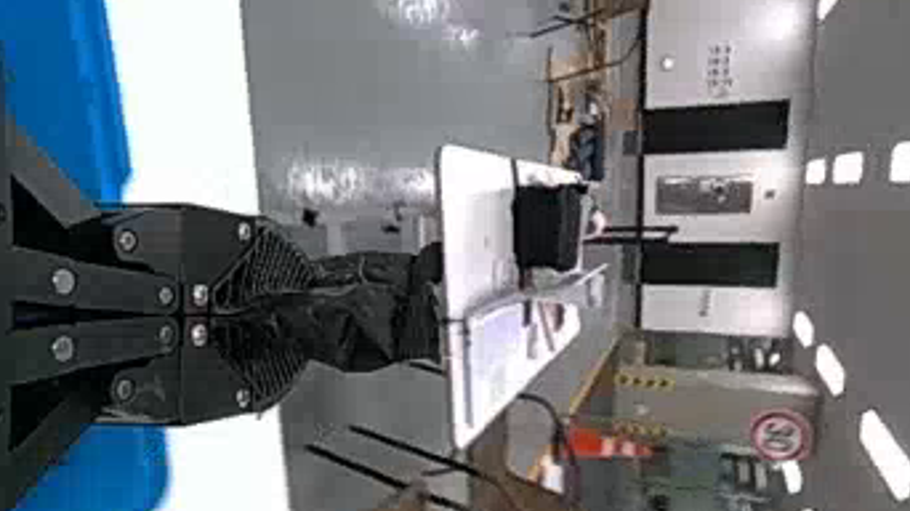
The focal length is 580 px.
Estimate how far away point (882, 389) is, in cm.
497.1
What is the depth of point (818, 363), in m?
7.595
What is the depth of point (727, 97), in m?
9.266
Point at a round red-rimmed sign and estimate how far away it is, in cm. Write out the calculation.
Location: (783, 429)
Edges: (751, 435), (812, 435)
Apparent size = 812 - 751 = 61 px
Actual size ≈ 45.1 cm
Distance = focal length * actual size / apparent size = 580 * 45.1 / 61 = 428.8 cm
